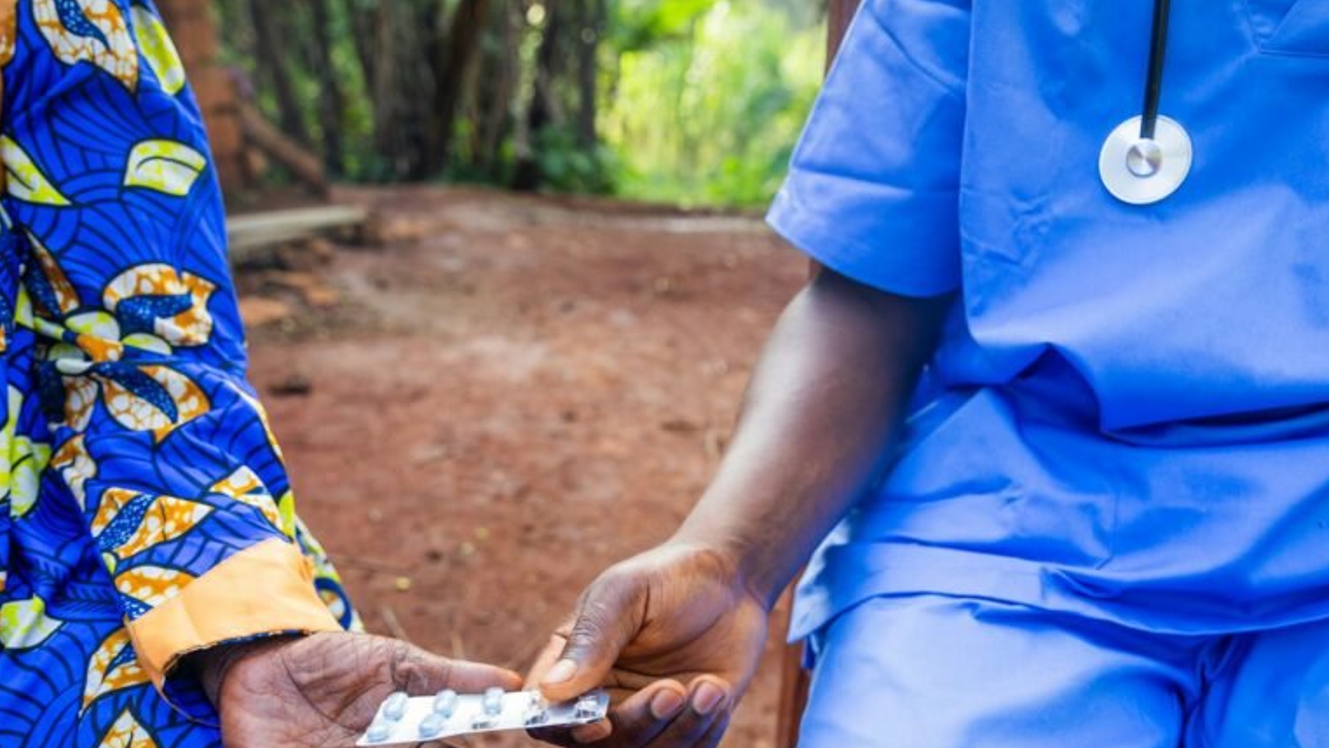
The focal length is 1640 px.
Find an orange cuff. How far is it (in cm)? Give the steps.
Pixel: (232, 607)
Edge pixels: (133, 642), (314, 578)
Apparent size = √((314 - 133)² + (642 - 578)²) = 192 px
Physical size ≈ 8.2 cm
Depth = focal length · physical size / apparent size = 1640 · 8.2 / 192 = 70.0 cm
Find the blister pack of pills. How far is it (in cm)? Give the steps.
Pixel: (475, 714)
Edge pixels: (367, 729), (606, 705)
Apparent size = √((606 - 367)² + (729 - 705)²) = 240 px
Physical size ≈ 9.2 cm
Depth = focal length · physical size / apparent size = 1640 · 9.2 / 240 = 62.9 cm
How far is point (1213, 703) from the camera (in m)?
0.702
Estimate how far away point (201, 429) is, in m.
0.745
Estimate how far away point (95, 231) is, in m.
0.732
